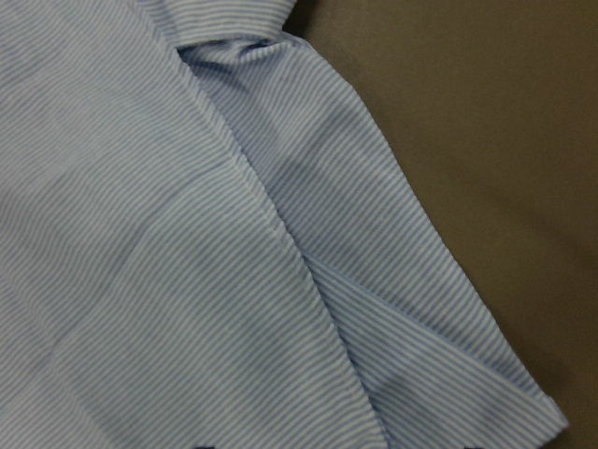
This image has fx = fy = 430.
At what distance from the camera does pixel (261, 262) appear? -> 0.180 m
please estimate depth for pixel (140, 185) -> 0.191 m
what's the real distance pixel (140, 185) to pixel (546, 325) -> 0.174 m
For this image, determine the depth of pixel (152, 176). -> 0.190 m
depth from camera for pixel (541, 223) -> 0.161 m
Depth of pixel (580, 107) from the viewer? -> 0.159 m
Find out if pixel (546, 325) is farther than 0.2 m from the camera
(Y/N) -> N
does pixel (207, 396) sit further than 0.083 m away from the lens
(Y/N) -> Y
